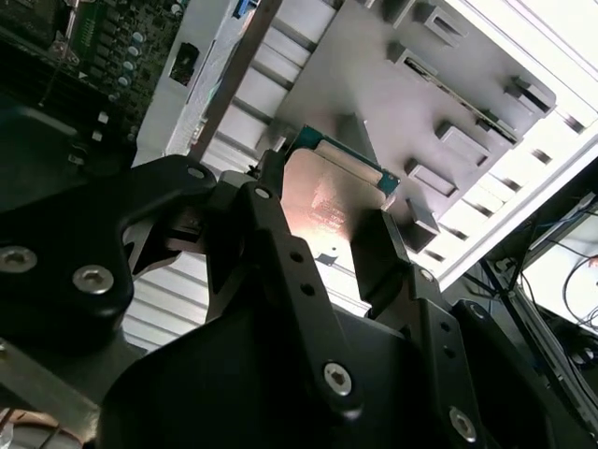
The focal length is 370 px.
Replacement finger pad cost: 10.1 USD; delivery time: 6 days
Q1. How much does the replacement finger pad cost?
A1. 10.1 USD

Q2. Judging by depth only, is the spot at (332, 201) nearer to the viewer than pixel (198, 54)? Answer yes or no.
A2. Yes.

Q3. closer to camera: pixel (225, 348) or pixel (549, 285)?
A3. It's pixel (225, 348).

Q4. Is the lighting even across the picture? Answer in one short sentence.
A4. No, the upper right is very bright and washed out while the left side and foreground are dark.

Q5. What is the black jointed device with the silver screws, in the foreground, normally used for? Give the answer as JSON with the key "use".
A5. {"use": "gripping and holding objects"}

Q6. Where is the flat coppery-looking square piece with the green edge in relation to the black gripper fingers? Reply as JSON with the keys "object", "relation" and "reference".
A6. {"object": "coppery square piece with green edge", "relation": "between", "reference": "black gripper fingers"}

